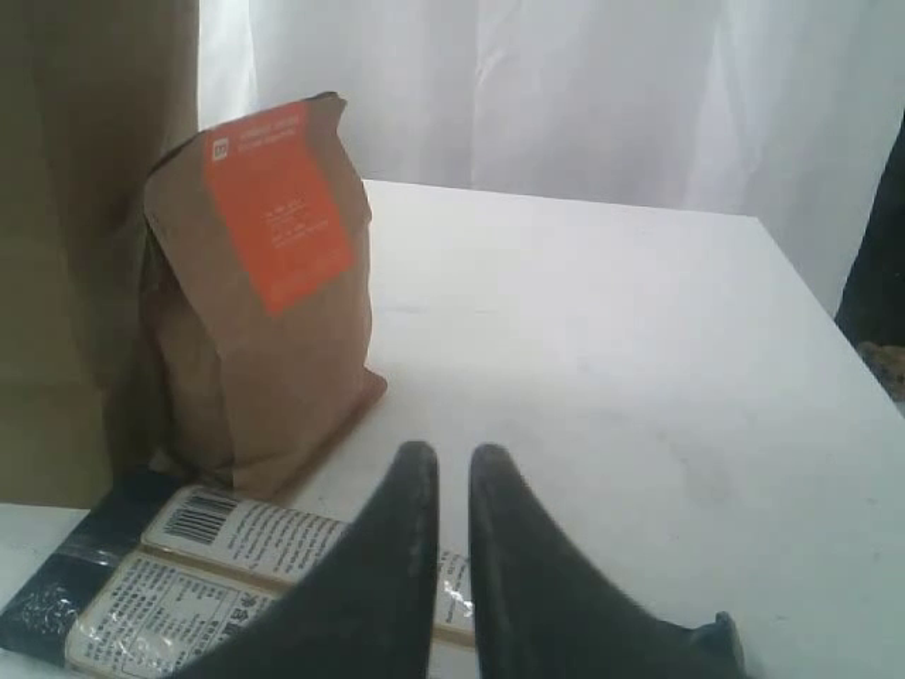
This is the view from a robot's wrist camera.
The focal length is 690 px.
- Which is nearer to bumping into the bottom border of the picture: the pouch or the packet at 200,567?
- the packet
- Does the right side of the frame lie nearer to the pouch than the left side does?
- no
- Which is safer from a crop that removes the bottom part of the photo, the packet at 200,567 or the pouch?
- the pouch
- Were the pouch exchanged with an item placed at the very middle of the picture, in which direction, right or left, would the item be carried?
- left
